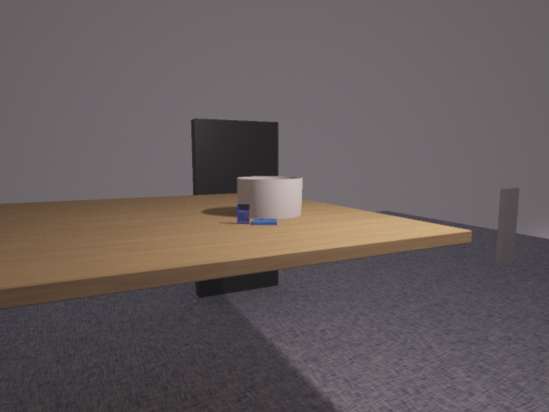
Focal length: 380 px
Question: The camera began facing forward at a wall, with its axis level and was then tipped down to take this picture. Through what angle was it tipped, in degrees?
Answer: 7°

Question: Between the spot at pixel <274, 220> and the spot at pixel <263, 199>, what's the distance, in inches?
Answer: 3 inches

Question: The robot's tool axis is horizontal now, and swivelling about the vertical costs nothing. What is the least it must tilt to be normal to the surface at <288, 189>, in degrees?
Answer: 0°

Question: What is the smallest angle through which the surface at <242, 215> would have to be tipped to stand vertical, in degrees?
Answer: 0°

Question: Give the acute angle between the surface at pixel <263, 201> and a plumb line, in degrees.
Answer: 2°

